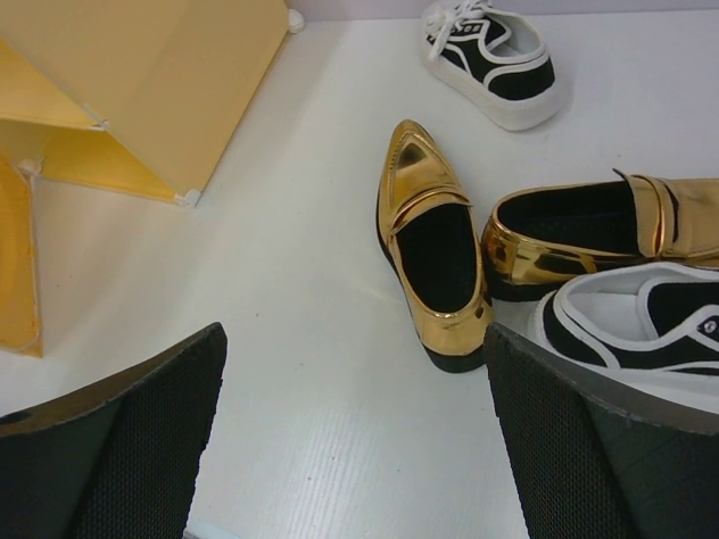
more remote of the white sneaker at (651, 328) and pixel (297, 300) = pixel (297, 300)
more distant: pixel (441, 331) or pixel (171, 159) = pixel (171, 159)
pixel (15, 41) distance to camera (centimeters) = 37.3
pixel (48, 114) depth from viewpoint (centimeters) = 49.9
